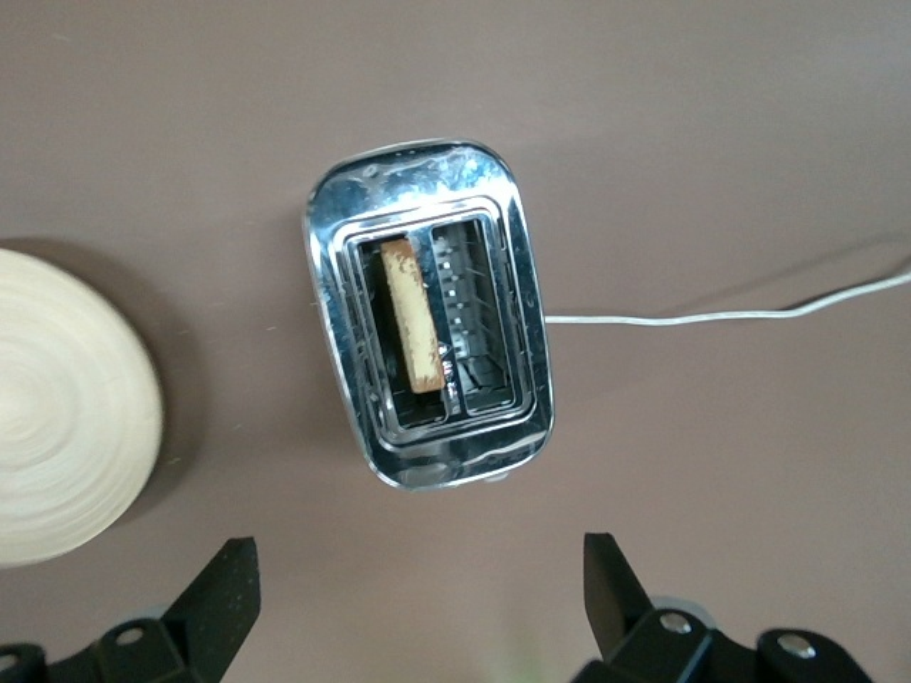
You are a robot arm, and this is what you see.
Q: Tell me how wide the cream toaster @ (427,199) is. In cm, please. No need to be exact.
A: 15 cm
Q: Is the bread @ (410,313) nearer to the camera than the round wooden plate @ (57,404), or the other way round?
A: the bread
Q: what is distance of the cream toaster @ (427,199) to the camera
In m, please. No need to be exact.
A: 0.37 m
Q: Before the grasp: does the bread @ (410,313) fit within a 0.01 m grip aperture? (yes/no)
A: no
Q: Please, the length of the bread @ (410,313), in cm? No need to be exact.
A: 11 cm
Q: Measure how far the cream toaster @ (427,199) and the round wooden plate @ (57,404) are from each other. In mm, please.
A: 416 mm
